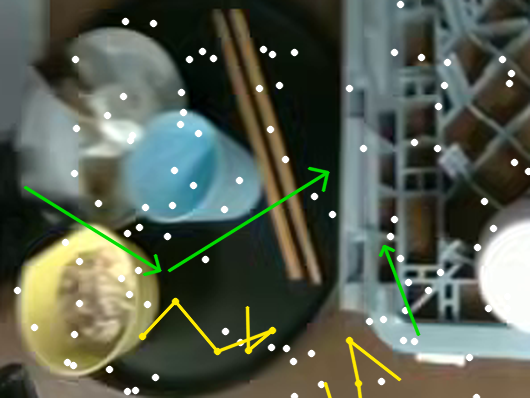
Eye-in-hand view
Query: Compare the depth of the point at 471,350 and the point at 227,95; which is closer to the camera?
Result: The point at 471,350
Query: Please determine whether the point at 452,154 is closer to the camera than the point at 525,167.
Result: Yes
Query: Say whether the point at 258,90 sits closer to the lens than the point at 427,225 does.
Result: No
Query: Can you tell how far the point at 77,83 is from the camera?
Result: ~569 millimetres
